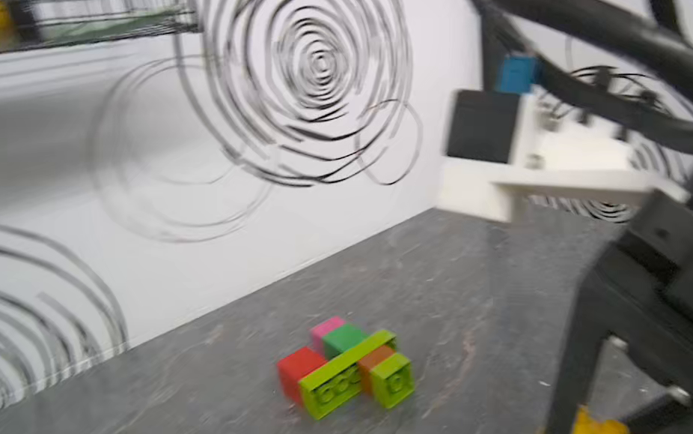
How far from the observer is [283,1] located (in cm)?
63.6

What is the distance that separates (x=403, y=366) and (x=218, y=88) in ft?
1.216

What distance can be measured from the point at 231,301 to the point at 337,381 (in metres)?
0.238

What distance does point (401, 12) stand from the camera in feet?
2.400

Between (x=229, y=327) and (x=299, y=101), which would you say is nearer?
(x=229, y=327)

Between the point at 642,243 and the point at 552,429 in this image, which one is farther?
the point at 552,429

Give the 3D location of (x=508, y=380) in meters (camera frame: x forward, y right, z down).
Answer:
(0.422, 0.145, 0.137)

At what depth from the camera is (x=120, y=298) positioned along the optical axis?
59.8cm

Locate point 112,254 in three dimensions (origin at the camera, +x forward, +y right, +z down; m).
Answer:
(0.587, -0.242, 0.040)

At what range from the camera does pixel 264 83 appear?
0.643 m

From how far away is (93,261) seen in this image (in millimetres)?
579

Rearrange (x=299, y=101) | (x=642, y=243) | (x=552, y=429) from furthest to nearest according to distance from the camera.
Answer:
(x=299, y=101) → (x=552, y=429) → (x=642, y=243)

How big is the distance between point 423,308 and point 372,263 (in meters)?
0.132

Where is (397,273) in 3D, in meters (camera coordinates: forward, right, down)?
(0.629, 0.067, 0.068)

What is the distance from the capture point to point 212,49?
60.4cm

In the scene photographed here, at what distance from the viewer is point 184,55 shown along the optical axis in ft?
1.938

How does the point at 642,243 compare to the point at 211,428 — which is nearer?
the point at 642,243

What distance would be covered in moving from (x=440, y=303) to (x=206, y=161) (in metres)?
0.309

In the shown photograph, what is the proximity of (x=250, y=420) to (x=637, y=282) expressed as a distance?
381mm

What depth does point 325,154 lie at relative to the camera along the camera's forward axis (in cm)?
70.6

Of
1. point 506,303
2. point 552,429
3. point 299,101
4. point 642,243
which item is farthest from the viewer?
point 299,101

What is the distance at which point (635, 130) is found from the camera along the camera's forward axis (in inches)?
6.00

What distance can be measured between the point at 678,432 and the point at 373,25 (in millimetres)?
655
